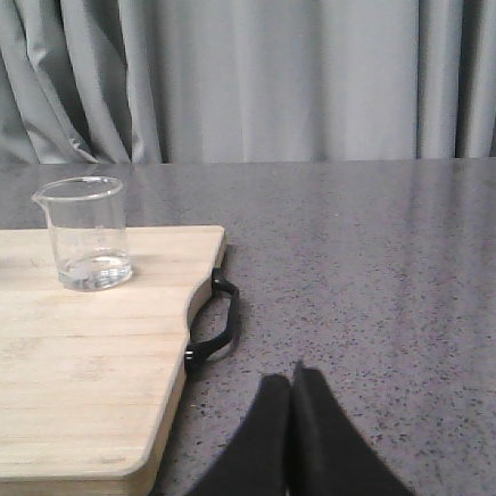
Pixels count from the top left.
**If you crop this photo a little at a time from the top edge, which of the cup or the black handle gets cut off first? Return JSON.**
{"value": "the cup"}

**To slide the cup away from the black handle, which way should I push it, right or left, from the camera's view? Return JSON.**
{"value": "left"}

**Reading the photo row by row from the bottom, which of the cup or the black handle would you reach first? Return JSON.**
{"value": "the black handle"}

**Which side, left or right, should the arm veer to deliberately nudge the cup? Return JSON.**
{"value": "left"}

